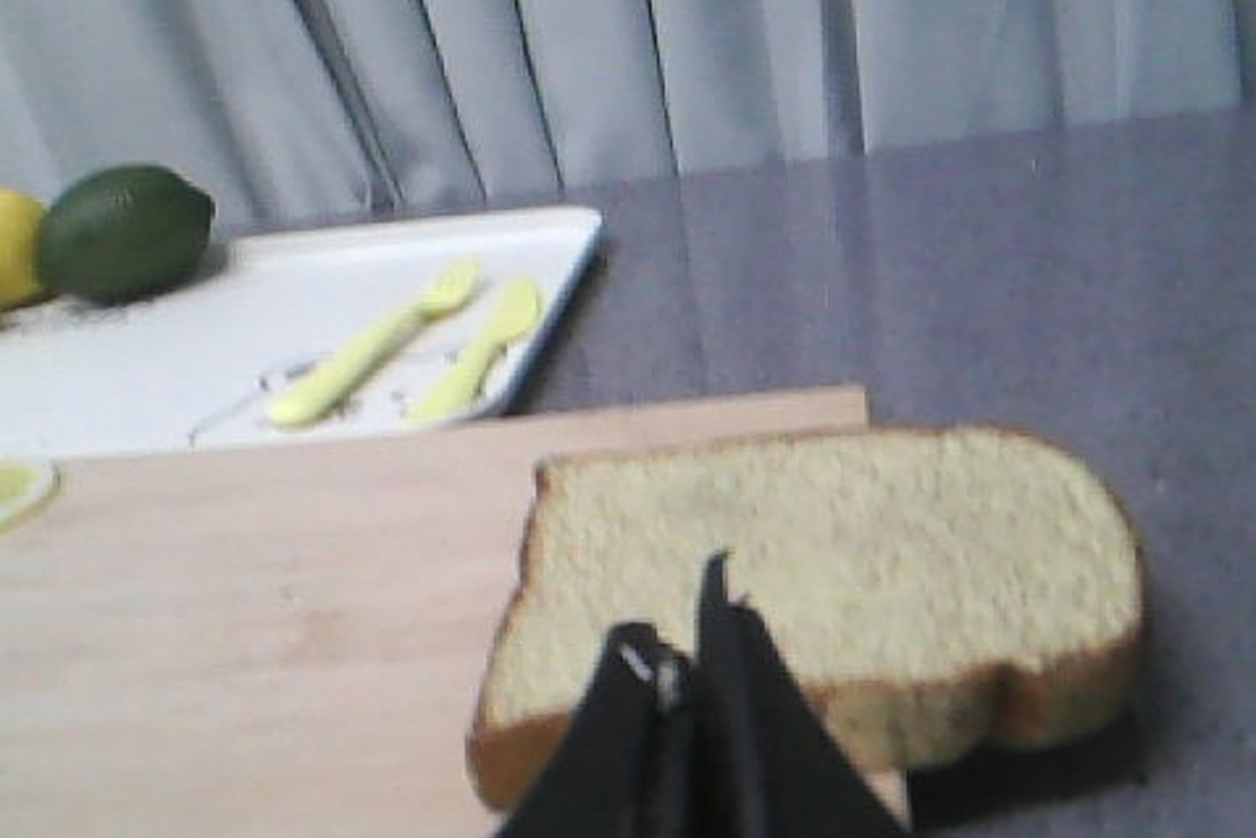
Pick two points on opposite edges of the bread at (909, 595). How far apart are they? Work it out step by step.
Actual size ≈ 13.7 cm
Edges: (498, 635), (1139, 573)
Size in the image = √((1139 - 498)² + (635 - 573)²) = 644 px
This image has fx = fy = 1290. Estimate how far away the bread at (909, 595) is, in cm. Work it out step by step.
Distance = focal length · actual size / size in the image = 1290 · 13.7 / 644 = 27.4 cm
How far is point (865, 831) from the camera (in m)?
0.08
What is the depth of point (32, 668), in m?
0.33
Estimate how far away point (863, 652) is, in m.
0.26
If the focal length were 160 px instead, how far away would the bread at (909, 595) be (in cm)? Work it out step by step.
Distance = focal length · actual size / size in the image = 160 · 13.7 / 644 = 3.4 cm
